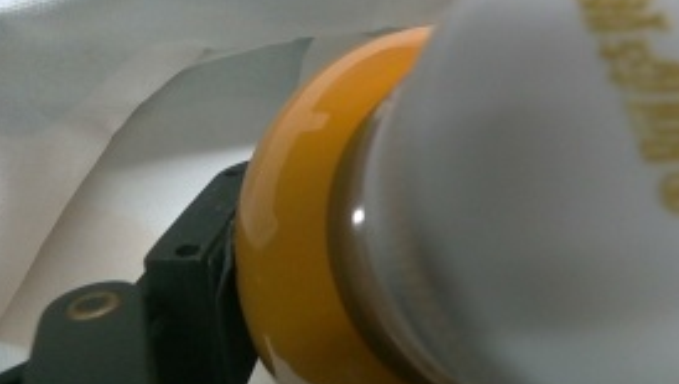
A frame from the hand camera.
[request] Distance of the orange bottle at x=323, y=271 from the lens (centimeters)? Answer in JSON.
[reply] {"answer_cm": 7.9}
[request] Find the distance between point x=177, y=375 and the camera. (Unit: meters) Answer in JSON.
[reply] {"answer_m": 0.089}
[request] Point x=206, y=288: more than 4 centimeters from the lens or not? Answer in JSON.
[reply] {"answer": true}
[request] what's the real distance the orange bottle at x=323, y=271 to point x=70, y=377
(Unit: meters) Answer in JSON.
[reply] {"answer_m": 0.033}
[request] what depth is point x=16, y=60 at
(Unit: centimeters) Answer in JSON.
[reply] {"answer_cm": 12.6}
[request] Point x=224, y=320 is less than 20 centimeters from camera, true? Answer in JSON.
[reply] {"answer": true}
